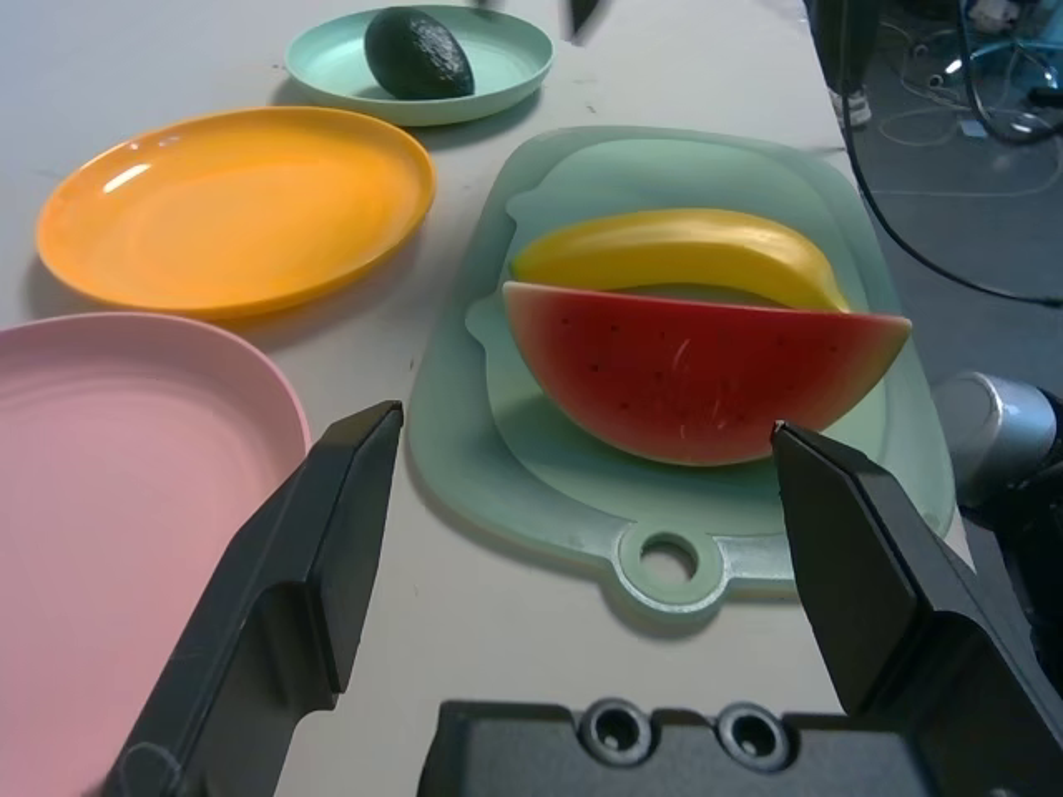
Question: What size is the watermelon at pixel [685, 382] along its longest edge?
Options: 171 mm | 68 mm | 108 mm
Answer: 108 mm

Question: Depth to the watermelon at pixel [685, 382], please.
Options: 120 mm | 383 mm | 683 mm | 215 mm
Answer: 215 mm

